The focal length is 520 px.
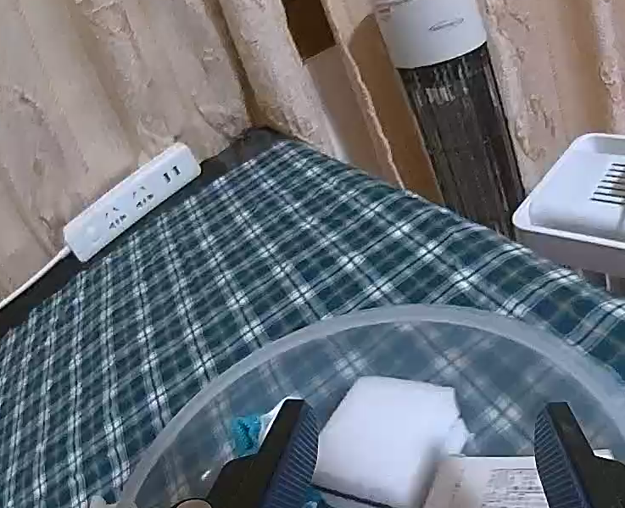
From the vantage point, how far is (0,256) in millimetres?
582

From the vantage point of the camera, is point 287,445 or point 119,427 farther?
point 119,427

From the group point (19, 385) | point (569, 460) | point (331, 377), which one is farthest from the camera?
point (19, 385)

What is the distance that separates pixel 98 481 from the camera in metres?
0.280

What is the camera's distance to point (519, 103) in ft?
2.146

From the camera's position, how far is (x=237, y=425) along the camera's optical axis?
0.695 feet

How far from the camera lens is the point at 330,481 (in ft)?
0.595

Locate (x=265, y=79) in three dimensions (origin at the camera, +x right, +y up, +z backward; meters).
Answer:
(-0.058, 0.197, -0.572)

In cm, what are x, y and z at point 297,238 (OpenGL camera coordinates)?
(-1.1, 1.1, -38.8)

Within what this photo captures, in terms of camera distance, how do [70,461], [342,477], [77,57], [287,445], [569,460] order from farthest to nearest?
1. [77,57]
2. [70,461]
3. [342,477]
4. [287,445]
5. [569,460]

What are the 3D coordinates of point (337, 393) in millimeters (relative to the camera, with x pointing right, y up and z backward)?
(10, -65, -240)

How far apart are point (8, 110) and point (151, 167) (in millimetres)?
196

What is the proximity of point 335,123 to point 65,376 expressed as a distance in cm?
43.1

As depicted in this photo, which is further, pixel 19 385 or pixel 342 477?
pixel 19 385

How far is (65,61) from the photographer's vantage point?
1.732ft

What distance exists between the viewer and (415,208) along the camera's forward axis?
0.350m

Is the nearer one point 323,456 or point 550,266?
point 323,456

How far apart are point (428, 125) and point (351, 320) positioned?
1.477 ft

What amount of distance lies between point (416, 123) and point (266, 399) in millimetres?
482

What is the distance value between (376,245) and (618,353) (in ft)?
0.578

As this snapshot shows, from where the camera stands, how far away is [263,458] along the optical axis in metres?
0.097

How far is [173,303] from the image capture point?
401mm

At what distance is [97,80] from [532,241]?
0.517 metres
